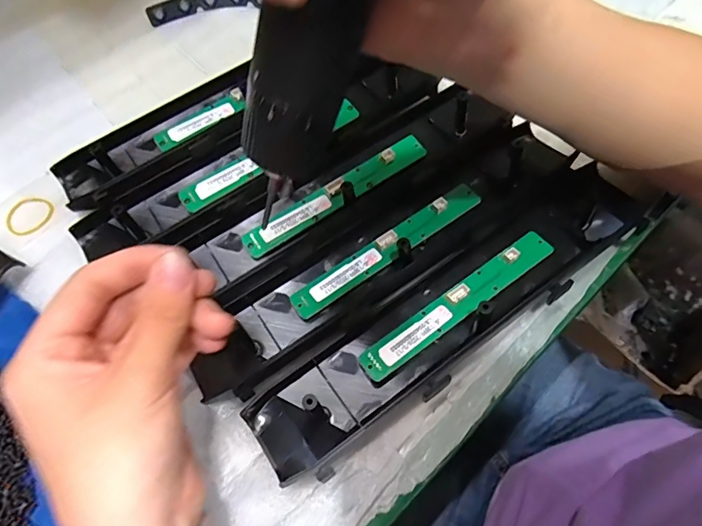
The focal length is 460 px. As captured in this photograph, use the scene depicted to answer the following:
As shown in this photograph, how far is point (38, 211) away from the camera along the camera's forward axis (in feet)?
1.039

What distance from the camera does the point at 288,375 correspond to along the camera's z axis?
257 millimetres

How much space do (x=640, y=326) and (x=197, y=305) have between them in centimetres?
102.8

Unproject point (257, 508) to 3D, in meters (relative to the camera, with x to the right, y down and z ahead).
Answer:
(-0.049, 0.130, 0.243)

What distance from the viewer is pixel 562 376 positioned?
45.2 centimetres

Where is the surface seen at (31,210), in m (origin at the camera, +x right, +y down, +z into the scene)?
(-0.219, -0.036, 0.317)

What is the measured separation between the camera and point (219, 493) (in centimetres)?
24.5

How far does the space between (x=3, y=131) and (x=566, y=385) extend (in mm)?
522

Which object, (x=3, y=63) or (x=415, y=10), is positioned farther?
(x=3, y=63)

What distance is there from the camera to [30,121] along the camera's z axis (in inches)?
13.38

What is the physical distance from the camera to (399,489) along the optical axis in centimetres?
25.1

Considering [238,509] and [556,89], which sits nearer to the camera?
[556,89]

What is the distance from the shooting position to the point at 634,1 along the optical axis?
0.407 m

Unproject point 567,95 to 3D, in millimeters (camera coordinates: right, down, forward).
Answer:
(98, -76, 209)

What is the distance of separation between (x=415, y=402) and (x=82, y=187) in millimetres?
267

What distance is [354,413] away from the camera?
25.9 cm

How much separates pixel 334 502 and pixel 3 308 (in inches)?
9.18

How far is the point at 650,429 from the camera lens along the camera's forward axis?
1.233ft

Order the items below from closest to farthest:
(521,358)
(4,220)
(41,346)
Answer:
1. (41,346)
2. (521,358)
3. (4,220)

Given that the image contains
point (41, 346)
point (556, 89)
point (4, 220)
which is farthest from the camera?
point (4, 220)

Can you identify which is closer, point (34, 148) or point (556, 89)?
point (556, 89)

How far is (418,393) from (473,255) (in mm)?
93

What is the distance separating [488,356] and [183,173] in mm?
236
